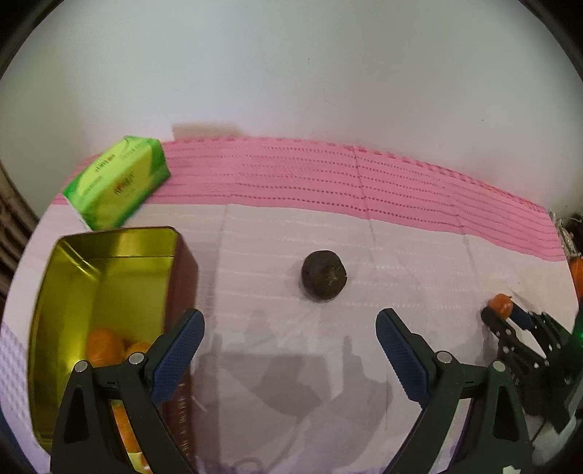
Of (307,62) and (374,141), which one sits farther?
(374,141)

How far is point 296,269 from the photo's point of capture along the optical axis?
19.9 centimetres

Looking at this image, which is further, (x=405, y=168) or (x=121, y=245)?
(x=405, y=168)

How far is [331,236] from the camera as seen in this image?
0.725ft

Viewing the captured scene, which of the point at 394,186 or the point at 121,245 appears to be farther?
the point at 394,186

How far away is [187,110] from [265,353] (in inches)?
13.68

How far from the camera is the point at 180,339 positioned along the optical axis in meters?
0.079

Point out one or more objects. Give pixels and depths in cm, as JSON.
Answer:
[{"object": "gold-lined metal tin", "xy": [109, 248], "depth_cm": 17.3}, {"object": "pale woven cloth", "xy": [419, 277], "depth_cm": 19.9}, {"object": "glossy green packet", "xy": [117, 182], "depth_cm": 18.8}]

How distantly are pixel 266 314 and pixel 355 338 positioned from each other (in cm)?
7.5

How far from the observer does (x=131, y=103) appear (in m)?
0.247

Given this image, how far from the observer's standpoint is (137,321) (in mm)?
160

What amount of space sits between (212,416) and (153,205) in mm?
238

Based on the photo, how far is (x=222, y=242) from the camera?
0.211 metres

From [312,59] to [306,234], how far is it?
0.229 meters

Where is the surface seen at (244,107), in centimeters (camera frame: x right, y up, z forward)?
(-6.7, 20.4, 27.8)

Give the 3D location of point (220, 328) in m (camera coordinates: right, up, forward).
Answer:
(-0.056, -0.065, 0.166)

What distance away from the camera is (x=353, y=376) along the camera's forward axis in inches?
5.87

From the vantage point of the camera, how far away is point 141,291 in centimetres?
17.5
